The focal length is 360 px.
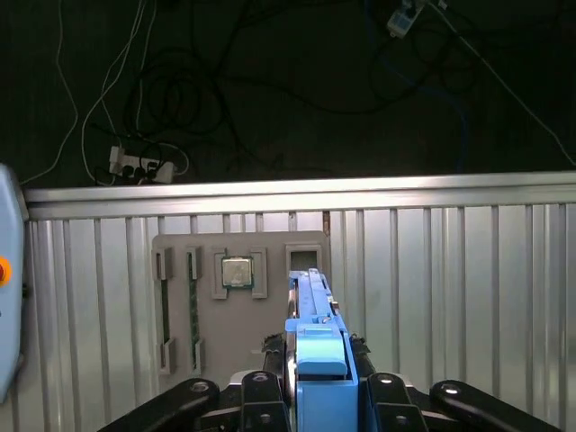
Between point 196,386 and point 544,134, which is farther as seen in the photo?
point 544,134

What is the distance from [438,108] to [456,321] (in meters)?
1.00

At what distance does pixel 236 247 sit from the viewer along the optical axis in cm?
41.6

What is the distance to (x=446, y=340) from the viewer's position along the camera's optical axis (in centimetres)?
42.4

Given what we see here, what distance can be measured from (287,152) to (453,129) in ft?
1.90

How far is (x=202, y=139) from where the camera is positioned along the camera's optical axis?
1.25 meters

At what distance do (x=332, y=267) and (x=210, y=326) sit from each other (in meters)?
0.16

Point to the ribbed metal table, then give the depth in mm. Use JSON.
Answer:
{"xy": [450, 298], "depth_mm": 422}

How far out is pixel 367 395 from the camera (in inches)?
4.30

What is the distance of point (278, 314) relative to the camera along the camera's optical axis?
0.42m

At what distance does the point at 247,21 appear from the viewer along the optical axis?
1.22 meters

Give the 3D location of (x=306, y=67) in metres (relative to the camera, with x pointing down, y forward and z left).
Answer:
(-0.529, 1.224, -0.064)

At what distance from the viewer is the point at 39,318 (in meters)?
0.44

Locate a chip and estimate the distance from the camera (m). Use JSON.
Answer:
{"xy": [236, 271], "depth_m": 0.408}

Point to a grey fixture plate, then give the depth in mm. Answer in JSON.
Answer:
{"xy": [181, 253], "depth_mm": 417}

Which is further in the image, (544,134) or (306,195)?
(544,134)

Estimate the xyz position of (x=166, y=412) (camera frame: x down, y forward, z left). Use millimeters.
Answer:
(51, 93, 32)

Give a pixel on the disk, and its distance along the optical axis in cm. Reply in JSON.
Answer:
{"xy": [315, 346], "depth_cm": 12.3}

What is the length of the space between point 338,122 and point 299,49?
28.5cm

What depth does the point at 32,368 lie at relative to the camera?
441 mm

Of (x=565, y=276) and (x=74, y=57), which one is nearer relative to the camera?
(x=565, y=276)
